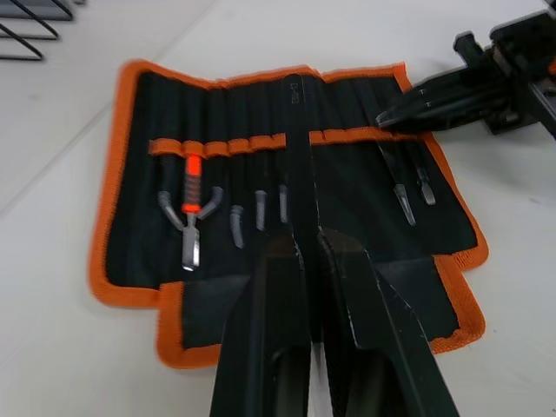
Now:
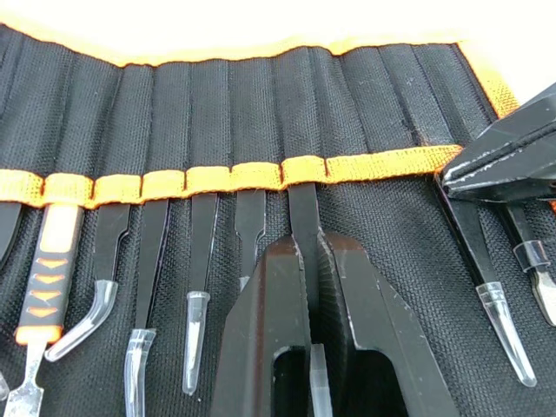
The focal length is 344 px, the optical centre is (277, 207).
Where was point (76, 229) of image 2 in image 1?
[200, 166]
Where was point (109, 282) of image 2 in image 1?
[219, 188]
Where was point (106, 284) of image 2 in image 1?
[218, 188]
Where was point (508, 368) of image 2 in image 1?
[404, 219]
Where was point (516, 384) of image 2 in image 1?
[404, 222]
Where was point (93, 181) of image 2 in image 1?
[203, 144]
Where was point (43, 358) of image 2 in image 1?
[197, 218]
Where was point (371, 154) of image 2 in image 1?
[345, 129]
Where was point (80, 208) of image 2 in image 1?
[200, 157]
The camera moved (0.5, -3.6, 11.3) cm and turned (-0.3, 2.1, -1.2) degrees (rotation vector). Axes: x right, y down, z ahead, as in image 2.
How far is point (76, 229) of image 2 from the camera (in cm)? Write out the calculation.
In image 1: (200, 166)
Lens distortion: small
With the camera's turn undone = (200, 166) rotated by (0.3, -2.1, 1.2) degrees = (187, 162)
Disparity in x = 187 − 76 = 111 px
Pixels from centre = 187 − 277 = -90 px
Depth = (focal length × move right − pixels from centre × move ahead) / disparity = (344 × 0.5 − (-90) × 11.3) / 111 = (172 − (-1017)) / 111 = 1189 / 111 = 10.7 cm
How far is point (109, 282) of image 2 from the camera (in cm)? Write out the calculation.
In image 1: (219, 188)
Lens distortion: small
With the camera's turn undone = (219, 188) rotated by (0.3, -2.1, 1.2) degrees = (206, 185)
Disparity in x = 206 − 109 = 97 px
Pixels from centre = 206 − 277 = -71 px
Depth = (focal length × move right − pixels from centre × move ahead) / disparity = (344 × 0.5 − (-71) × 11.3) / 97 = (172 − (-802.3)) / 97 = 974.3 / 97 = 10.0 cm
